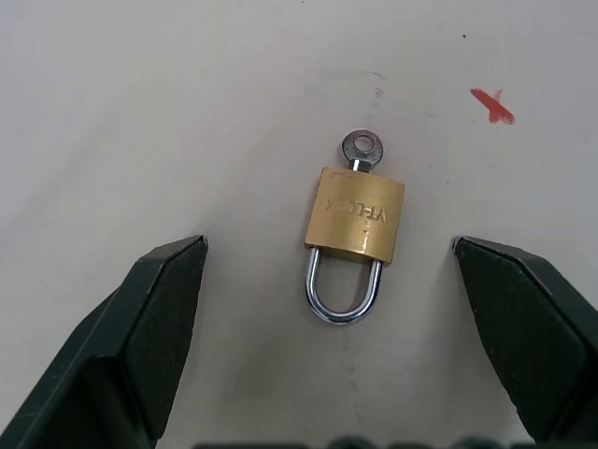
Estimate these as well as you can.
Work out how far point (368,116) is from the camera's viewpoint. about 0.111 meters
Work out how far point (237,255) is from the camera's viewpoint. about 0.099 meters
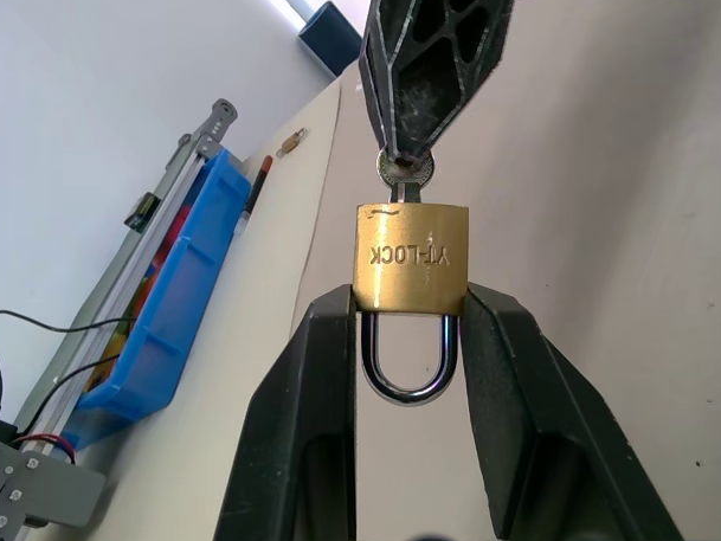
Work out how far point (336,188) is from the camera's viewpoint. about 0.434 meters
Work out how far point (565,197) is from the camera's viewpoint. about 0.224 meters
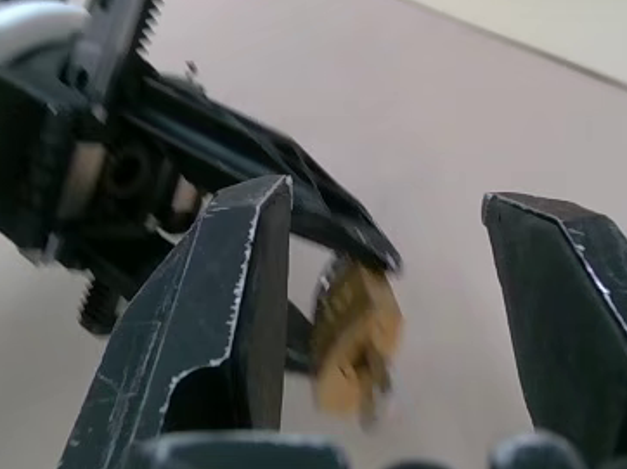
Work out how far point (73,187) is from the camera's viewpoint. about 0.148 meters
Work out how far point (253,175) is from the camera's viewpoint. about 0.147 meters
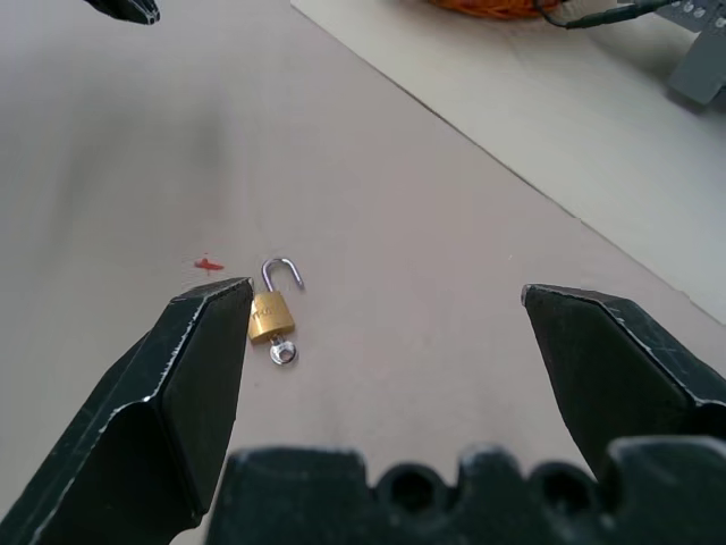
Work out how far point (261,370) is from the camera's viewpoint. about 0.216 meters
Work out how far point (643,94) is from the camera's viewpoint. about 0.417 meters
